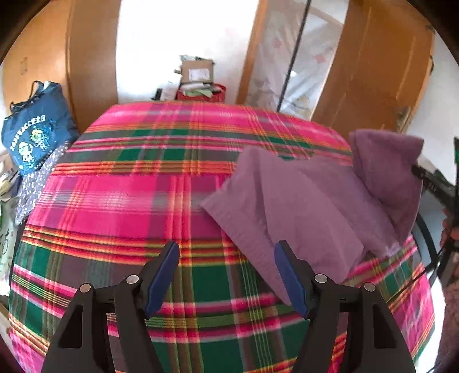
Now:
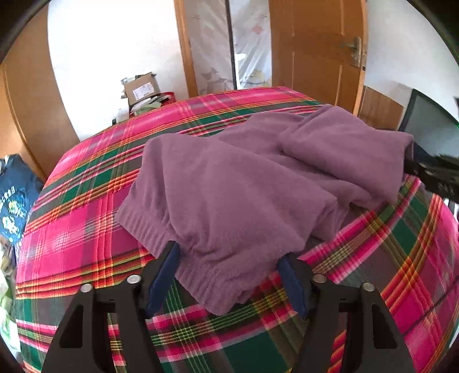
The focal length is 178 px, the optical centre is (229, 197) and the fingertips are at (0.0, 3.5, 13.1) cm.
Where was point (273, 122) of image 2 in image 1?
[330, 169]
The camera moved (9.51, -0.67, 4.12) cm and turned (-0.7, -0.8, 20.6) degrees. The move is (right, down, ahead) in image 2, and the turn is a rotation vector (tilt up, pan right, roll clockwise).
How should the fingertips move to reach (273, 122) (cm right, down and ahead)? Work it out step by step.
Same point in image 1: (330, 169)
Lens distortion: too large to triangulate
Depth by eye ≈ 23.6 cm
Right of the camera ≈ 6.5 cm
Down from the camera ≈ -11.0 cm
Offset = (right, down, depth) − fingertips = (6.5, -11.0, 23.6) − (0.0, 3.5, 13.1) = (6.5, -14.5, 10.5) cm
Between the fingers? no
